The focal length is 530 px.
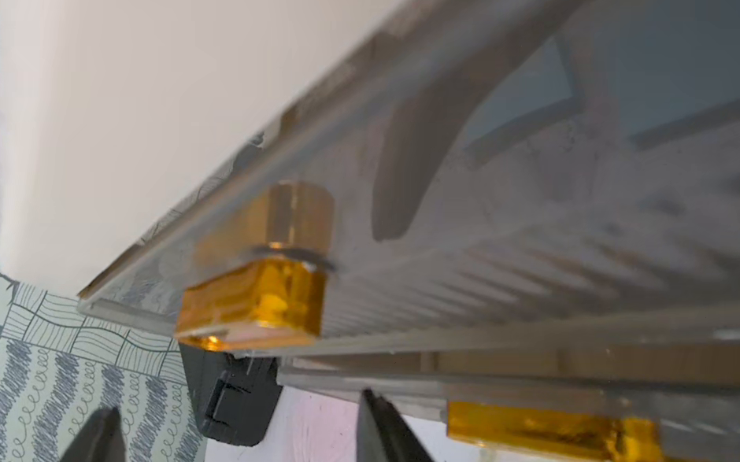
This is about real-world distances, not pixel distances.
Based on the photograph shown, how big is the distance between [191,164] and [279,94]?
1.8 cm

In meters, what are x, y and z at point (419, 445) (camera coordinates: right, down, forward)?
(0.006, 0.029, 0.091)

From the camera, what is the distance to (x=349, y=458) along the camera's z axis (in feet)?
1.346

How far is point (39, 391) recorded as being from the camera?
55.7 centimetres

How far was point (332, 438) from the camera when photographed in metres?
0.430

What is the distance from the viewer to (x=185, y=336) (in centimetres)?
10.7

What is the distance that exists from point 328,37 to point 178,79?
0.016 metres

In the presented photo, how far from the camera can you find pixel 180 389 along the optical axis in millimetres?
660

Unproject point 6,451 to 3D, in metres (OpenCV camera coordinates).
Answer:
(-0.382, 0.221, 0.528)

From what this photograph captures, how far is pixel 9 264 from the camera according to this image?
118 mm

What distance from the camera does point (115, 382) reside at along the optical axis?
611 mm

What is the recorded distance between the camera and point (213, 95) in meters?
0.052

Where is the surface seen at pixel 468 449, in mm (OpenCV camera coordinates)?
(46, 105, 330)

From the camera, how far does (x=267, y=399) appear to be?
0.498 meters
